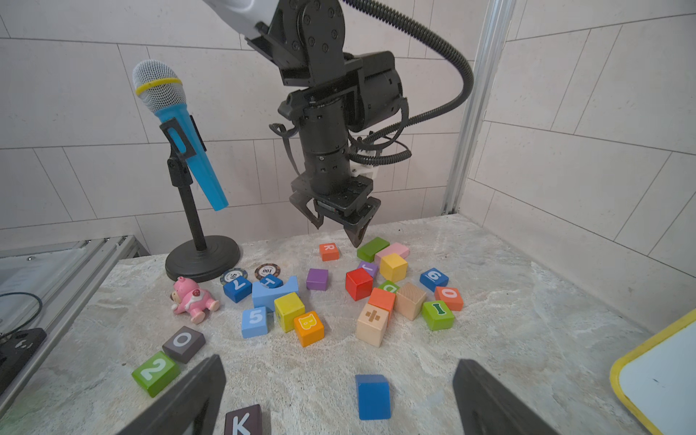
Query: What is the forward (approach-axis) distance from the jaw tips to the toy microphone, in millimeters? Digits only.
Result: 273
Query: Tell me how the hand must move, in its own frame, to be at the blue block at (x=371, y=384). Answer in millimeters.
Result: 32 right, 145 down, 90 forward
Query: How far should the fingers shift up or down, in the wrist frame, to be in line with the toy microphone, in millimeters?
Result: 109 up
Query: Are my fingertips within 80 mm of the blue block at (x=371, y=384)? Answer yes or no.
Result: no
